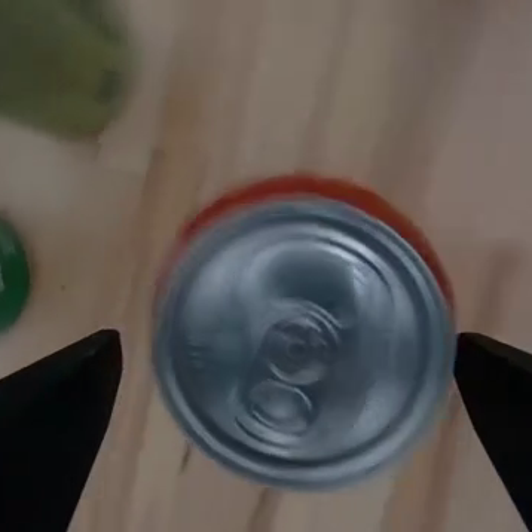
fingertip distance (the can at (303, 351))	0.02 metres.
